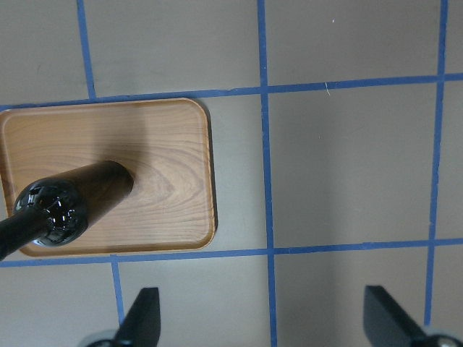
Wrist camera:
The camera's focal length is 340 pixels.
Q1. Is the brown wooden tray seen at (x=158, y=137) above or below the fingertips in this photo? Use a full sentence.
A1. The brown wooden tray seen at (x=158, y=137) appears above the fingertips in the photo.

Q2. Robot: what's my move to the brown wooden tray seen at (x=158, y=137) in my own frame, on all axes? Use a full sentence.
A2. The move that takes the tool tip to the brown wooden tray seen at (x=158, y=137), in its own frame, is 12.3 cm left, 7.4 cm up and 33.0 cm forward.

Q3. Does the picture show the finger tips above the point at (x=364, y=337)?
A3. Yes.

